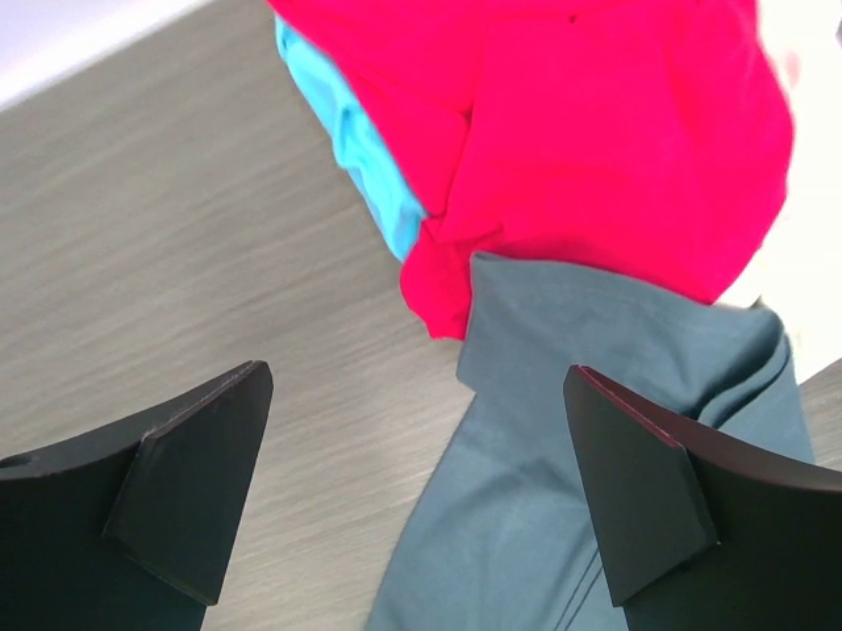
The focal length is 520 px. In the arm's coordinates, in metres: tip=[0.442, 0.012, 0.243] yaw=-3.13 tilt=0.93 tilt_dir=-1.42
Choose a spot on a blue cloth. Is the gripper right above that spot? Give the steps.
Blue cloth: at (361, 151)
Spot straight below the gripper: (467, 356)
Error right in the picture ≈ -0.058 m
Error up in the picture ≈ 0.115 m
Picture right, in the arm's axes = (cos(yaw), sin(yaw)) = (cos(-3.13), sin(-3.13)) = (-1.000, -0.012)
Picture up, in the arm's axes = (-sin(yaw), cos(yaw)) = (0.012, -1.000)
Move = error right * picture right + error up * picture up = -0.058 * (-1.000, -0.012) + 0.115 * (0.012, -1.000) = (0.059, -0.114) m
Goal = tip + move = (0.442, 0.012) + (0.059, -0.114) = (0.501, -0.102) m
Distance to move = sqrt(0.059^2 + (-0.114)^2) = 0.128 m
Lined up (within 0.02 m)? 0.128 >= 0.02, so no
